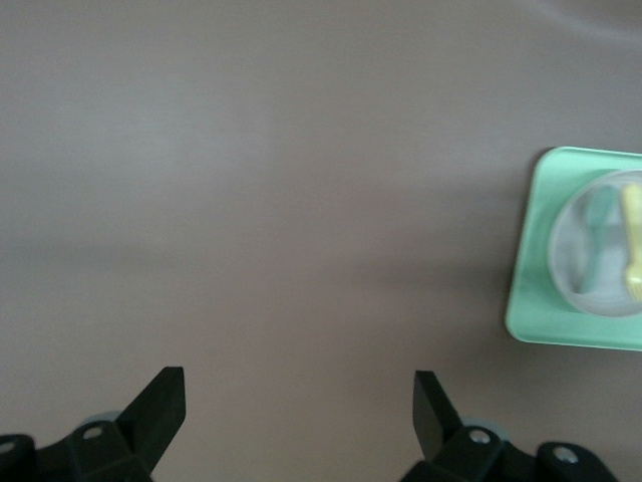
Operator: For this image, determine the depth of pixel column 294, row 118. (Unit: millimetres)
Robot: 482 mm.
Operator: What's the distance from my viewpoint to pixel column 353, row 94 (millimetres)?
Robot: 478 mm.
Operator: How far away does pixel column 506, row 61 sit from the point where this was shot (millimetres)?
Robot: 476 mm.
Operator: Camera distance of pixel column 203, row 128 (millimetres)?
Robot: 481 mm.
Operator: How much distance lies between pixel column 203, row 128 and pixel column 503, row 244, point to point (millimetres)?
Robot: 418 mm.
